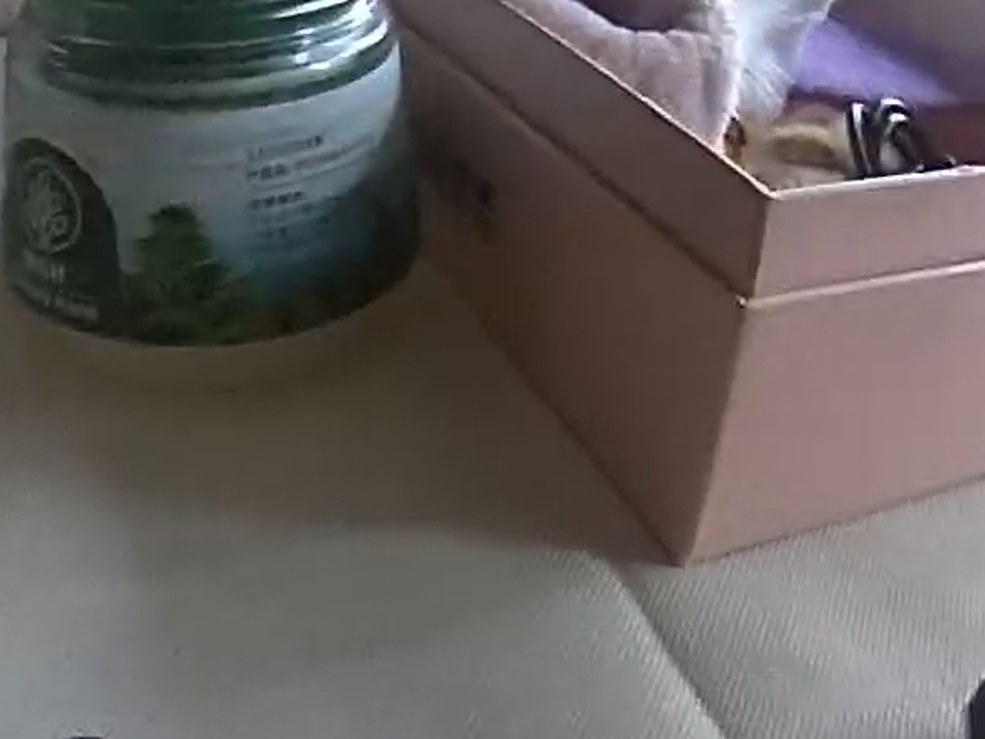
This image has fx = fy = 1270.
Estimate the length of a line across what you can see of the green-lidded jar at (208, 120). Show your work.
Physical size ~ 7.5 cm
Edges: (0, 120), (408, 120)
Size in the image = 408 - 0 = 408 px
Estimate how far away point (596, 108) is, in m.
0.20
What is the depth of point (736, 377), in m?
0.18
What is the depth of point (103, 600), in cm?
19.9
